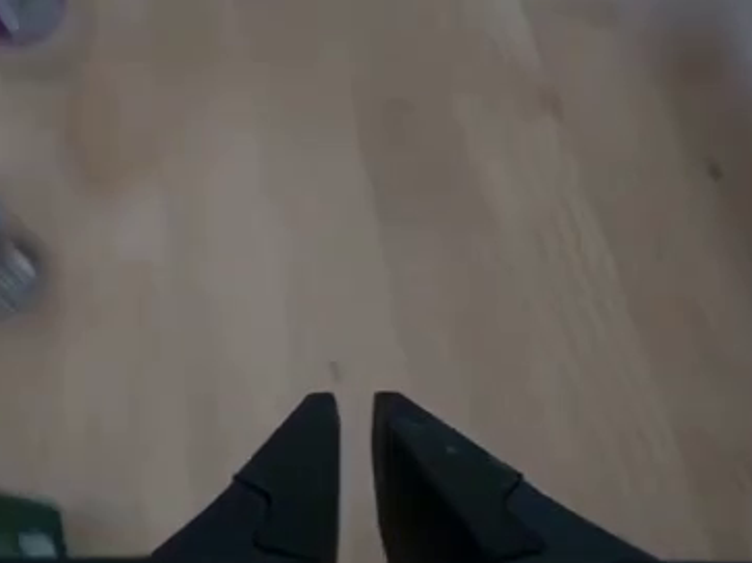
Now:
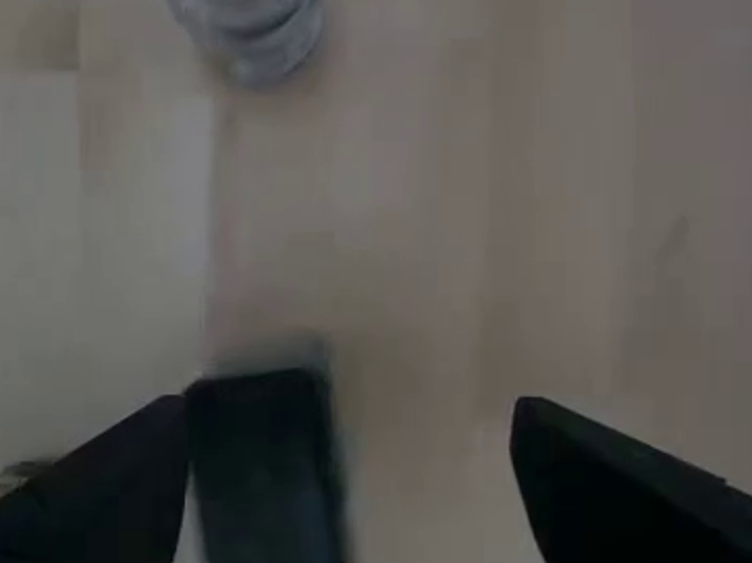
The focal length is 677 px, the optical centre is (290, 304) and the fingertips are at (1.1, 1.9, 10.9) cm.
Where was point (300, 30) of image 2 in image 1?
[8, 269]
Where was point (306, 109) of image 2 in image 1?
[37, 328]
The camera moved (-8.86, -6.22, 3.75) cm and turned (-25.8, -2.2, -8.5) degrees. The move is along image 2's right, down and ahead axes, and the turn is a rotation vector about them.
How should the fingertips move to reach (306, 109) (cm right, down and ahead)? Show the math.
Same point in image 1: (37, 328)
Lens distortion: small
Corrected for the turn = (37, 328) rotated by (25.8, 2.2, 8.5) degrees = (65, -33)
Parallax in x = 65 - 306 = -241 px
Pixels from centre = 65 - 290 = -225 px
Depth = (focal length × move right - pixels from centre × move ahead) / parallax = (677 × (-8.86) - (-225) × 3.75) / (-241) = (-5998.22 - (-843.75)) / (-241) = -5154.47 / (-241) = 21.4 cm
Right of the camera = (x - centre x) × depth / focal length = (306 - 290) × 21.4 / 677 = 0.5 cm
Down from the camera = (y - centre y) × depth / focal length = (109 - 304) × 21.4 / 677 = -6.2 cm
From the fingertips = (right, down, depth) - fingertips = (0.5, -6.2, 21.4) - (1.1, 1.9, 10.9) = (-0.6, -8.1, 10.5) cm
Would closing now pinch that exact spot? no
